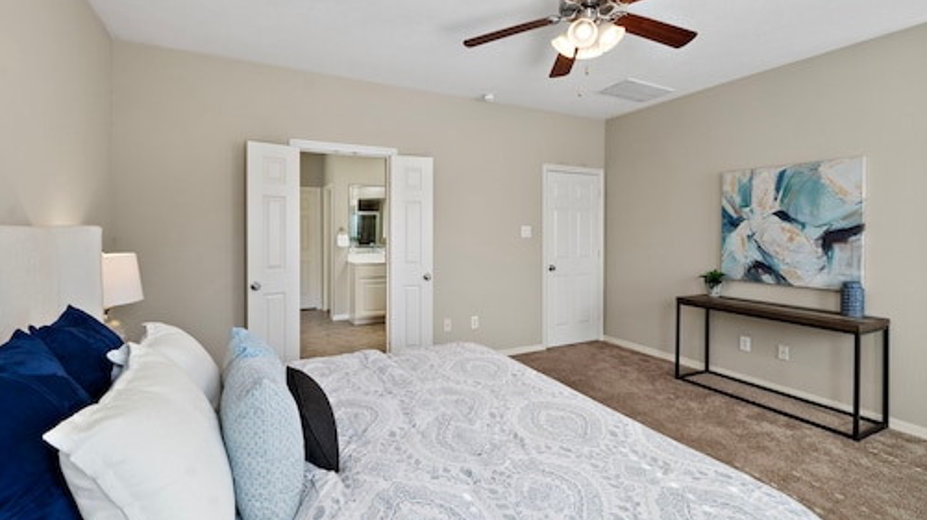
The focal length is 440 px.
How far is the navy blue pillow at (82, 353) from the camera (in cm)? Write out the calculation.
Opposite edges: (32, 329), (97, 401)
Actual size ≈ 28.0 cm
Size in pixels = √((97 - 32)² + (401 - 329)²) = 97 px
Depth = focal length · actual size / size in pixels = 440 · 28.0 / 97 = 127.0 cm
